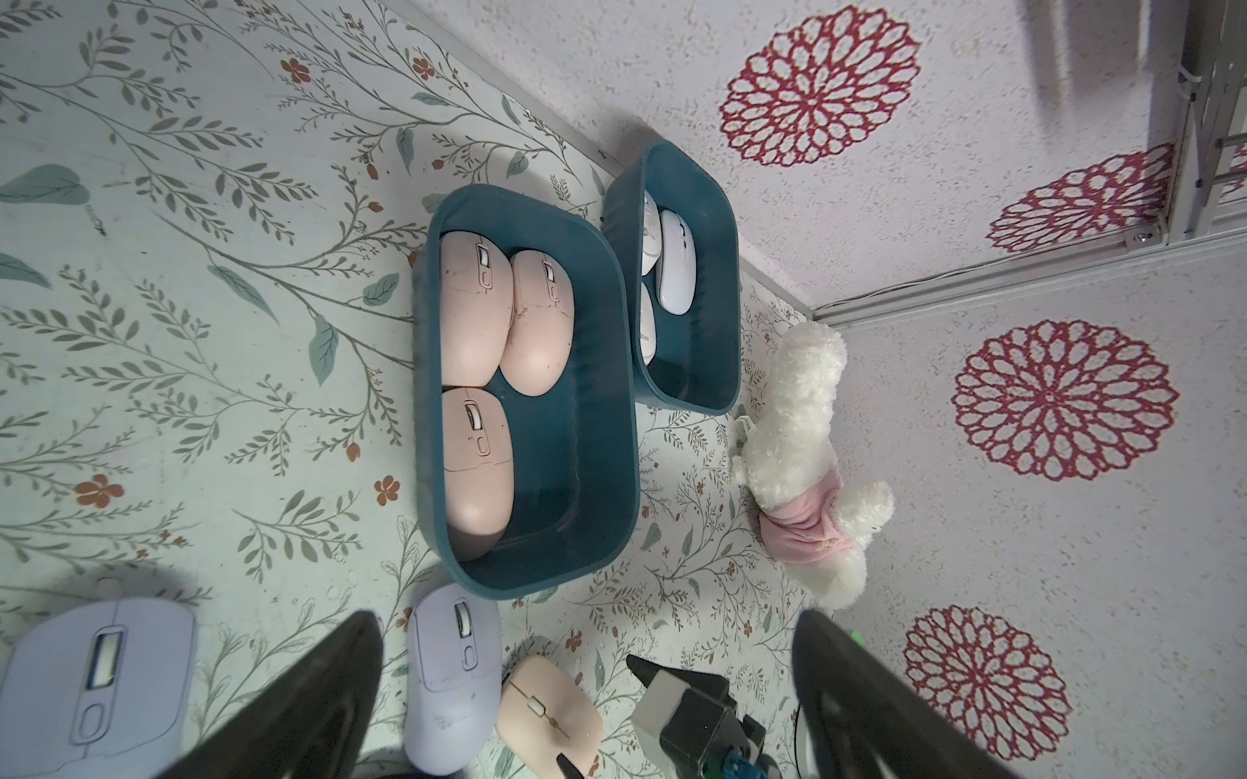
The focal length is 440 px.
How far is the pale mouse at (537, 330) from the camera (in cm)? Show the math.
Actual span: about 10.9 cm
Edge pixels: (531, 395), (546, 254)
Apparent span = sqrt((546 - 531)^2 + (395 - 254)^2) = 142 px
Distance = focal length * actual span / apparent span = 440 * 10.9 / 142 = 33.8 cm
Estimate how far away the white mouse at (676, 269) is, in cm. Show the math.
Actual span: about 10.8 cm
Edge pixels: (673, 313), (680, 216)
Apparent span = sqrt((680 - 673)^2 + (313 - 216)^2) = 97 px
Distance = focal length * actual span / apparent span = 440 * 10.8 / 97 = 49.0 cm
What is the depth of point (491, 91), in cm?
37.6
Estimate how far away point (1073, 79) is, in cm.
39.4
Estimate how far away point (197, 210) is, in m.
0.238
